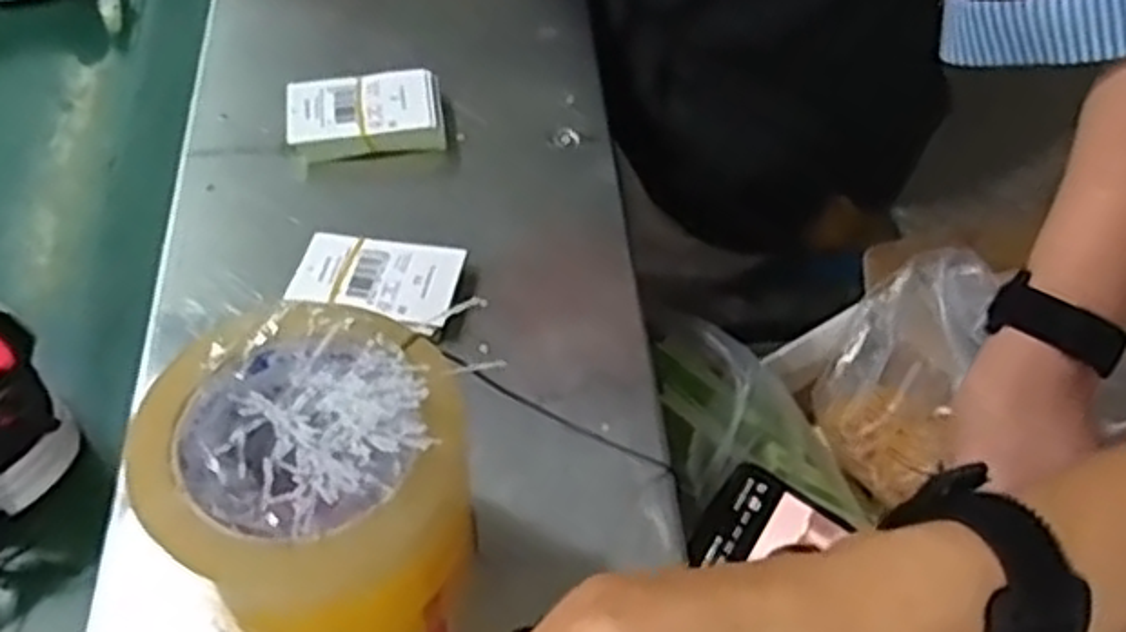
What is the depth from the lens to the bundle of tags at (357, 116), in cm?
57.7
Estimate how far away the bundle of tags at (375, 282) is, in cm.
51.1
